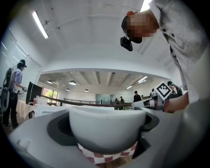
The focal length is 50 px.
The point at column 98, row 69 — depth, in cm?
About 165 cm.
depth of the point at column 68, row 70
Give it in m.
Depth: 1.64 m.
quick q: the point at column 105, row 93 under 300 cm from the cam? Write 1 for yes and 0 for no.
0
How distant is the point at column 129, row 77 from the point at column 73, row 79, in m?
Roughly 6.00 m in a straight line.
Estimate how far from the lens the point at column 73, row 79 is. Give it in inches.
About 193 in from the camera.
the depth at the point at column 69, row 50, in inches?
Around 74 in.
